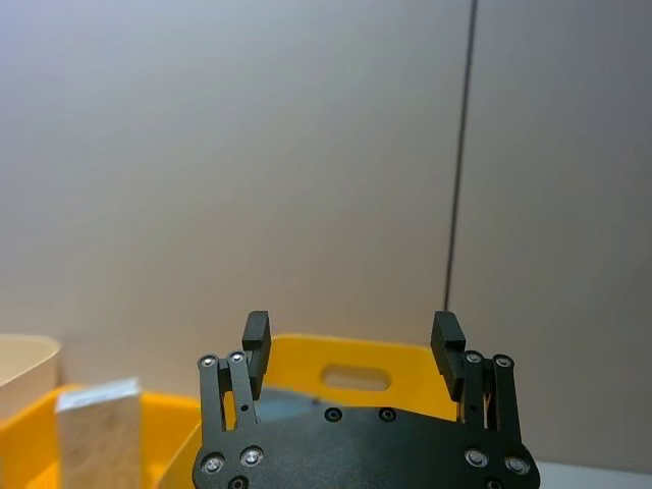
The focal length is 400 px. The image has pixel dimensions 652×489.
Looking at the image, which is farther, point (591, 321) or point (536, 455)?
point (536, 455)

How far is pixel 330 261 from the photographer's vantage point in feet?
1.456

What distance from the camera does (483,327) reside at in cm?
43.4

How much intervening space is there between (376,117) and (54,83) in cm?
36.3

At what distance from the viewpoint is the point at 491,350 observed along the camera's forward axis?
436 mm

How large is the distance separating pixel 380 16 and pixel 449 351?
0.366 m

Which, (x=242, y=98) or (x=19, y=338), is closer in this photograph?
(x=242, y=98)

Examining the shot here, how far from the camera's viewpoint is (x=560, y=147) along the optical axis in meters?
0.398

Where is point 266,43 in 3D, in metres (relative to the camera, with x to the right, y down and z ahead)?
(-0.064, -0.210, 0.414)

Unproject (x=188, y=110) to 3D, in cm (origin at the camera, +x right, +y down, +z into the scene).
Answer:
(-15.1, -14.6, 43.5)

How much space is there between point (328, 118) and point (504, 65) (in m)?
0.182

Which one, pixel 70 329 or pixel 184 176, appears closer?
pixel 184 176

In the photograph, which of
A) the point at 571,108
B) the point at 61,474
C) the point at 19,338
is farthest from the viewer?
the point at 19,338

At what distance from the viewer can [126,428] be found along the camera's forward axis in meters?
0.338

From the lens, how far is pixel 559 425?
439mm

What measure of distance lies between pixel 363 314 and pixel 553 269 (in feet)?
0.676

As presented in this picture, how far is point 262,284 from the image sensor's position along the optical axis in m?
0.457

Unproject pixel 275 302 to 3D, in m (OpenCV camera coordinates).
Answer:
(-0.060, 0.066, 0.458)

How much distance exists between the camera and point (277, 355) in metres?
0.436

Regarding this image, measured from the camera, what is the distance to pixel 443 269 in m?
0.431

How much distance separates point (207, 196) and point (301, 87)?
157 millimetres

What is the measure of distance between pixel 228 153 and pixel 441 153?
22.7 cm

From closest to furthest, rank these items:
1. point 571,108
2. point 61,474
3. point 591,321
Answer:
point 61,474
point 571,108
point 591,321
